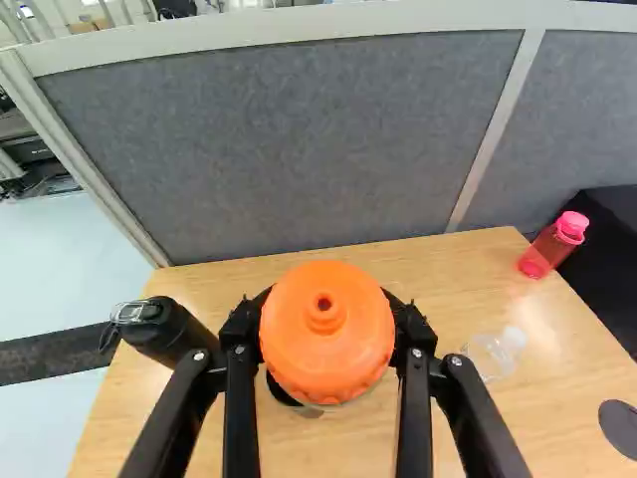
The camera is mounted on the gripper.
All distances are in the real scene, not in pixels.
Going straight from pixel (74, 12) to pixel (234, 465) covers six hundred seventy-three centimetres.
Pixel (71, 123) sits forty-one centimetres from the camera.
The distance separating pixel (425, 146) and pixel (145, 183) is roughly sixty-two centimetres.
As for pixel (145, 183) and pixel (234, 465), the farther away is pixel (145, 183).
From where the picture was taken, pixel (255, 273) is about sixty-four centimetres away.
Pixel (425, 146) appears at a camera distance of fifty-three centimetres.
